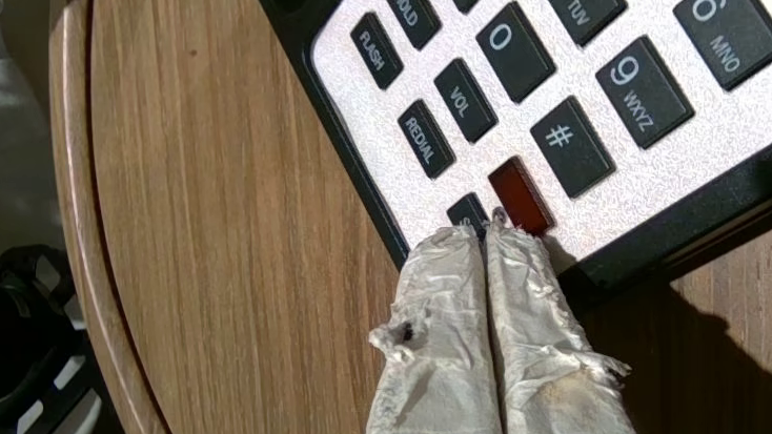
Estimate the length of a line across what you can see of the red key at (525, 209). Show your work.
Real span ≈ 1.5 cm
Opposite edges: (501, 166), (540, 236)
Span in the image = √((540 - 501)² + (236 - 166)²) = 80 px
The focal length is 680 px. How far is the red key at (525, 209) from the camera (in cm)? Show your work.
Distance from the camera = focal length · real span / span in the image = 680 · 1.5 / 80 = 12.8 cm
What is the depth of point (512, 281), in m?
0.10
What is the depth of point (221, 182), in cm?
22.8
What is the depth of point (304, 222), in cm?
20.8
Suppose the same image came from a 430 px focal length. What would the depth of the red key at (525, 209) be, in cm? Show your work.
Distance from the camera = focal length · real span / span in the image = 430 · 1.5 / 80 = 8.1 cm
